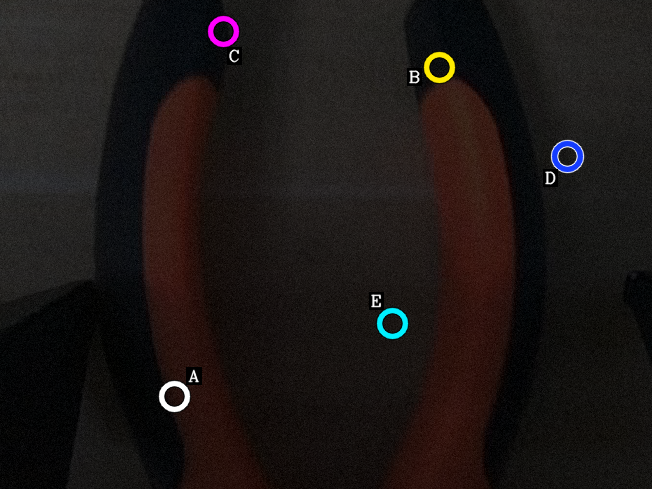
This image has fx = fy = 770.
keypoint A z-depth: 3.6 inches
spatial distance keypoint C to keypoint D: 2.1 inches
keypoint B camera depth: 4.2 inches
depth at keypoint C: 4.1 inches
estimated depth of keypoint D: 4.6 inches
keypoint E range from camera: 4.3 inches
